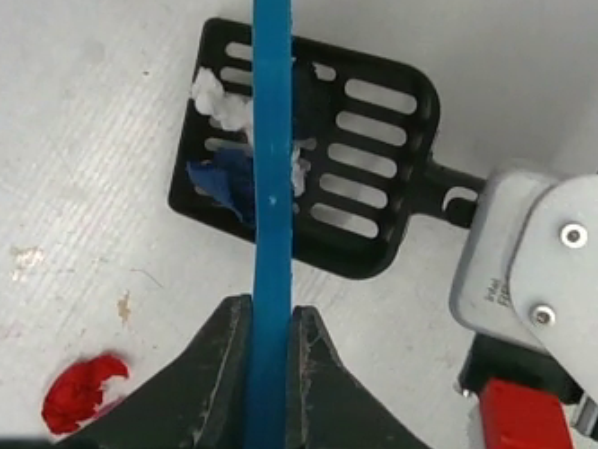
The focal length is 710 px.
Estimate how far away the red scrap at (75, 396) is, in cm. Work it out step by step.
Real span ≈ 5.0 cm
Endpoints: (43, 418), (124, 364)
Span in pixels = sqrt((124 - 43)^2 + (418 - 364)^2) = 97 px
Depth = focal length * real span / span in pixels = 710 * 5.0 / 97 = 36.6 cm
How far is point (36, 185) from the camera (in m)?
0.348
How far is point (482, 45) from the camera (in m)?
0.361
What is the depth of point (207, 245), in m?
0.365
